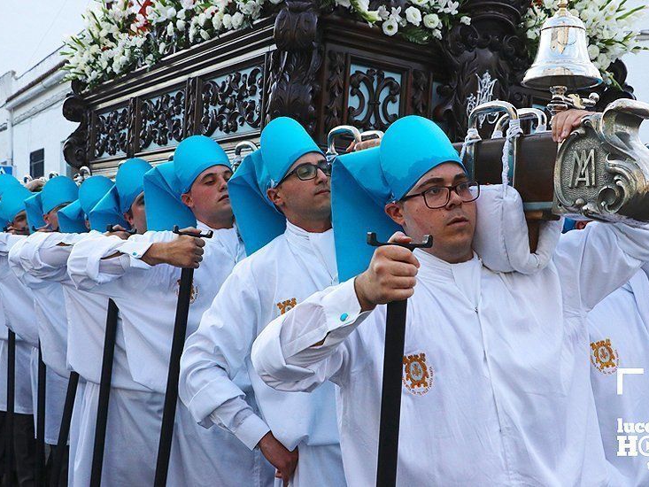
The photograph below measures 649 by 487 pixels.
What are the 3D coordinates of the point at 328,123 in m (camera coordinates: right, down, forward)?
(0.02, -0.59, 3.85)

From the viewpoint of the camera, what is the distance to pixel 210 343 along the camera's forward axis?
10.0ft

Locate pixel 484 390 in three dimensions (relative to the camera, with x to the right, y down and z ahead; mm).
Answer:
(454, 417, 2225)

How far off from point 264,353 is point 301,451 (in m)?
1.07

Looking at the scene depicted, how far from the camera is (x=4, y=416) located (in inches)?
249

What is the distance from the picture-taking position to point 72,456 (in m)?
4.50

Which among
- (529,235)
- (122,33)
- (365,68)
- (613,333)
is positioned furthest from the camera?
(122,33)

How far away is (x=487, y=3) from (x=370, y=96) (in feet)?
2.65

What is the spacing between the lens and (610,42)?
15.0ft

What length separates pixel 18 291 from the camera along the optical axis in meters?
5.96

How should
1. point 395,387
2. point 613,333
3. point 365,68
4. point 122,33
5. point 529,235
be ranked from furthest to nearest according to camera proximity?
point 122,33
point 365,68
point 613,333
point 529,235
point 395,387

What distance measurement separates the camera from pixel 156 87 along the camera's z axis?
5226 mm

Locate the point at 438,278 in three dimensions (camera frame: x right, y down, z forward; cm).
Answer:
(35, 11, 238)

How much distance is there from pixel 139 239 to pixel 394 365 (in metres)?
2.31

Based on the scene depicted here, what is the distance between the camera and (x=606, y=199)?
186 centimetres

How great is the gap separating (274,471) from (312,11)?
220cm

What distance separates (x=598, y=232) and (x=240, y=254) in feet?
6.86

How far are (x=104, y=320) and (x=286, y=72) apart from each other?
5.80ft

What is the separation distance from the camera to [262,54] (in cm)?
408

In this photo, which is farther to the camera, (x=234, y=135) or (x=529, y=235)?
(x=234, y=135)

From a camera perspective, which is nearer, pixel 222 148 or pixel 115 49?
pixel 222 148

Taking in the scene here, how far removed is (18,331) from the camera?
596 centimetres

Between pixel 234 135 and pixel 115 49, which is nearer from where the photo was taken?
pixel 234 135
